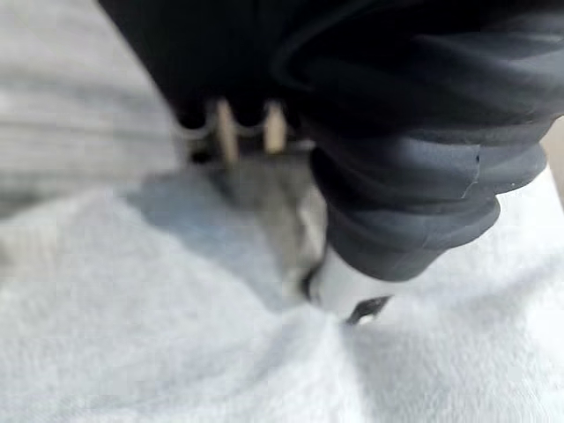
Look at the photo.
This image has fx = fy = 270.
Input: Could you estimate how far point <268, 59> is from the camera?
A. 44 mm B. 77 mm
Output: B.
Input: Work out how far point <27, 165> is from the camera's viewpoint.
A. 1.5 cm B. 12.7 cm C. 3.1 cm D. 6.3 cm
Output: B.
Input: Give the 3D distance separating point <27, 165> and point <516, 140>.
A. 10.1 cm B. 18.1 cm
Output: B.
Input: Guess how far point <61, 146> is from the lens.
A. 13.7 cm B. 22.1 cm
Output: A.
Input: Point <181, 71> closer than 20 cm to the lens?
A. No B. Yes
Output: B.
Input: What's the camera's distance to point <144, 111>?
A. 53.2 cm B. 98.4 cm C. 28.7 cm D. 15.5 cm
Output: D.
